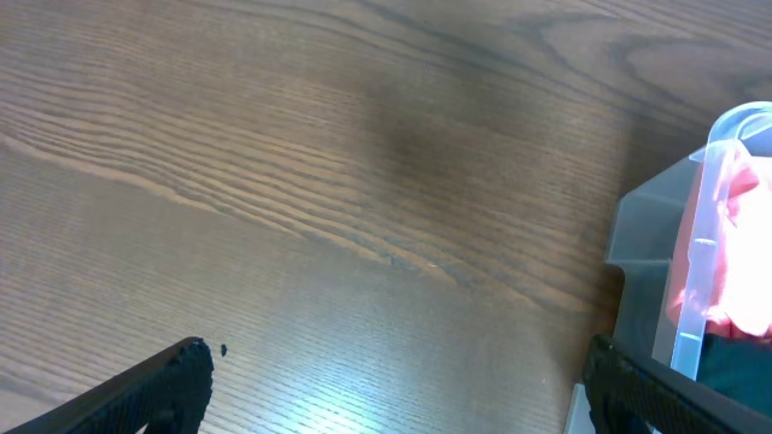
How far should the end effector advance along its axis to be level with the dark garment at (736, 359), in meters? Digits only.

0.073

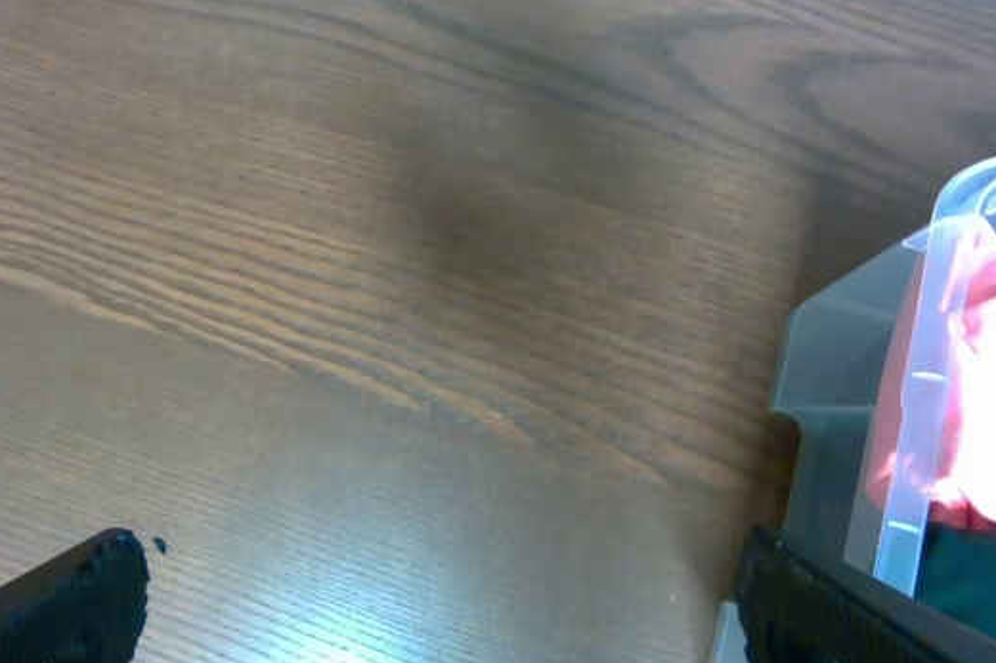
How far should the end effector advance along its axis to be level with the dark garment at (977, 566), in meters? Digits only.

0.072

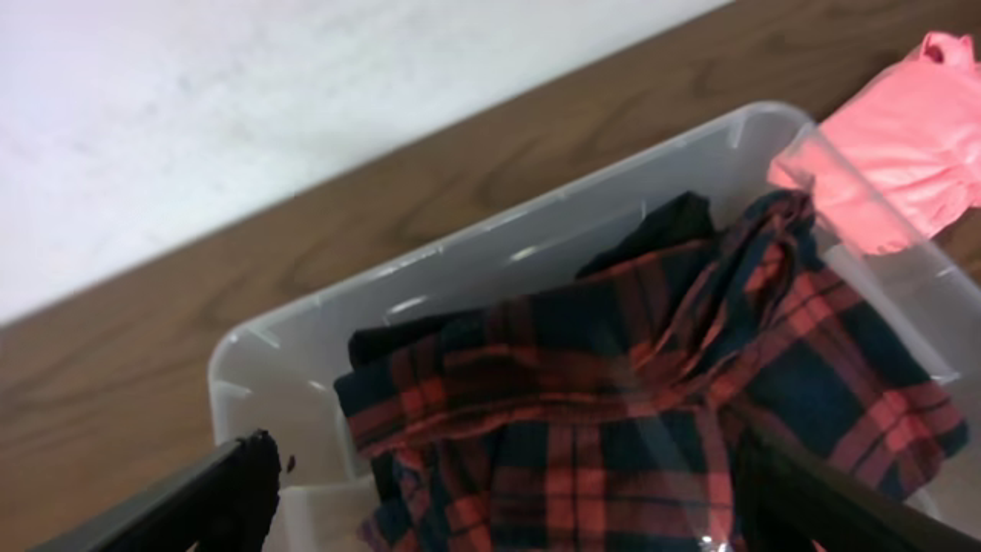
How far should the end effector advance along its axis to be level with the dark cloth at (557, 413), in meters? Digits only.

0.129

